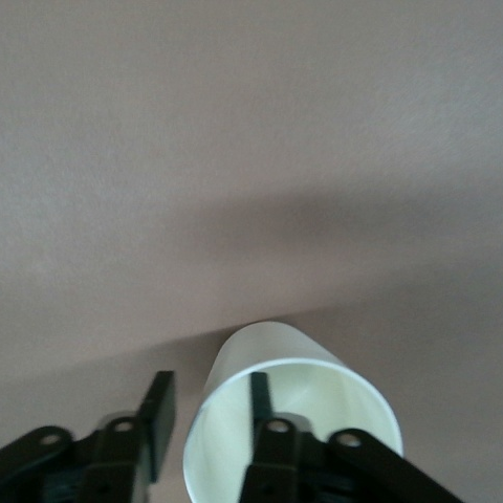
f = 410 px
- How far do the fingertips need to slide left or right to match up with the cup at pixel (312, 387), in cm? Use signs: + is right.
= +5.2
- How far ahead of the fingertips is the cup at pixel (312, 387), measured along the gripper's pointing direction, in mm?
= 54
